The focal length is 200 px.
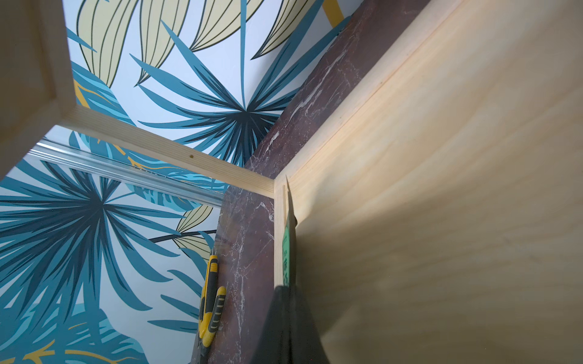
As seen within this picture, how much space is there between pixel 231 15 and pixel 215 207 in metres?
0.48

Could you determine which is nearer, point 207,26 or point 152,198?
point 207,26

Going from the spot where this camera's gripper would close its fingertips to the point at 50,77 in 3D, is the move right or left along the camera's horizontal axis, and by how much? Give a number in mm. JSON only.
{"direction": "left", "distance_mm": 149}

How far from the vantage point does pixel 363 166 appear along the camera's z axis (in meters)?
0.14

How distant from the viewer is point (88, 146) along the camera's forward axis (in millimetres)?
475

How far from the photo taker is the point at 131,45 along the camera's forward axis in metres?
0.31

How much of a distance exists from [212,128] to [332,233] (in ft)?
1.22

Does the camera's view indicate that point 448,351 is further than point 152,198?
No

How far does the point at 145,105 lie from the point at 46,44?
311mm

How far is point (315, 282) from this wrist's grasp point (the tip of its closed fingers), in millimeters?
51

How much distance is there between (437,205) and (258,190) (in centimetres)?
17.1

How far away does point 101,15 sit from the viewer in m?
0.28

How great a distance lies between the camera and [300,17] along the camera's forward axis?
11.06 inches

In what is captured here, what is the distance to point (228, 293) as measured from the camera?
32.7 centimetres

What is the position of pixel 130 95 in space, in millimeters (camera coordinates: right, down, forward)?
(-287, -144, 375)

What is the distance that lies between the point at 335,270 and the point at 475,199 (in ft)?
0.26

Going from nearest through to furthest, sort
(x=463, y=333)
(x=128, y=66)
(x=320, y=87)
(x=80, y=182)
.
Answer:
(x=463, y=333) < (x=320, y=87) < (x=128, y=66) < (x=80, y=182)

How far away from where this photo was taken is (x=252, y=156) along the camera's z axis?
451 millimetres

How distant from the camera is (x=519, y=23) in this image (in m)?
0.09

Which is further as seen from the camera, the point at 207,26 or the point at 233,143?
the point at 233,143

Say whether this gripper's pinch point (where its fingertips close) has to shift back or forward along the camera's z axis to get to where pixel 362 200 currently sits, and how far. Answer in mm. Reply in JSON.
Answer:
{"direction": "forward", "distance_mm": 33}

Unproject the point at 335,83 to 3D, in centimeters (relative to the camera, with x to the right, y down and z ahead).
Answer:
(5.7, -10.3, 23.7)

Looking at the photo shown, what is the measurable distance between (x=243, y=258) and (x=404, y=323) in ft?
0.87

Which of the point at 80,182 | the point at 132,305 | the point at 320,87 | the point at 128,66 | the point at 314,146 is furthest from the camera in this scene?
the point at 80,182

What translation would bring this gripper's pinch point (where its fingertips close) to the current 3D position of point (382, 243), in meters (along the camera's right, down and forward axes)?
(0.050, -0.019, 0.013)

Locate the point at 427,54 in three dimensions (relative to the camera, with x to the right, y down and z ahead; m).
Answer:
(0.082, -0.068, 0.119)

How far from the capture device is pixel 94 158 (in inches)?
19.36
